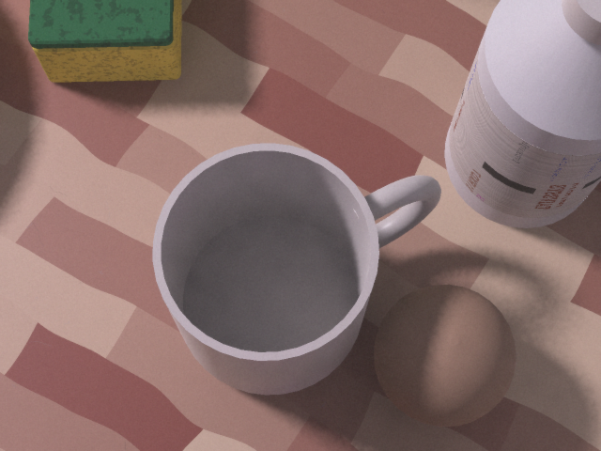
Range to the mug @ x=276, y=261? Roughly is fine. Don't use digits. Forty-five centimetres
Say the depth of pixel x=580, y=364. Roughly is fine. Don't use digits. Forty-four centimetres
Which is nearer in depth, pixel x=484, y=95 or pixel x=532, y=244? Pixel x=484, y=95
